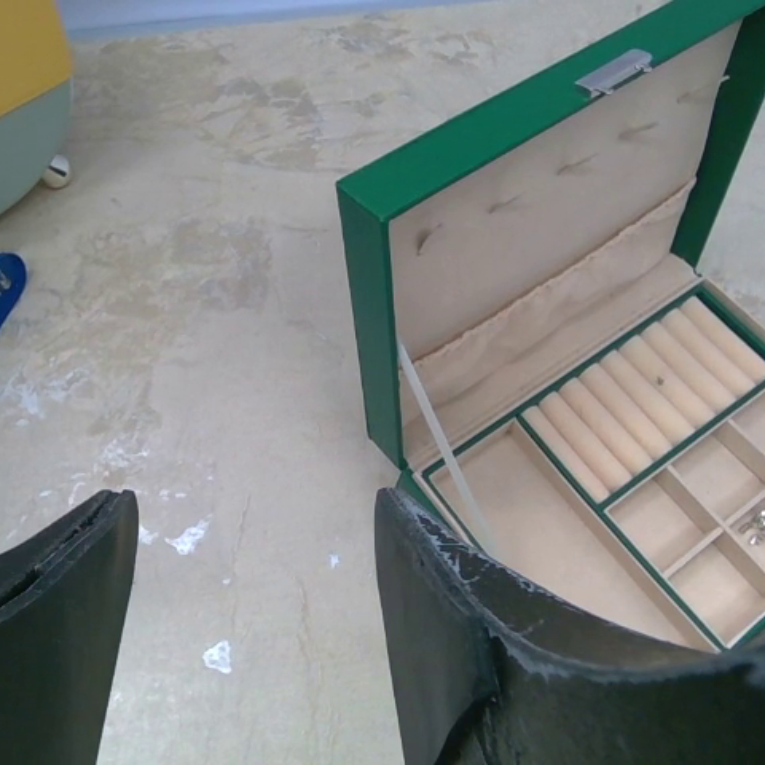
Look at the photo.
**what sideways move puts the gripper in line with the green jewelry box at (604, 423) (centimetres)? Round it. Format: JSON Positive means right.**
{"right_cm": 18}

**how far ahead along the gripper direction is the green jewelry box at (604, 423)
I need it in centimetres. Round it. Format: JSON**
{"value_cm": 16}

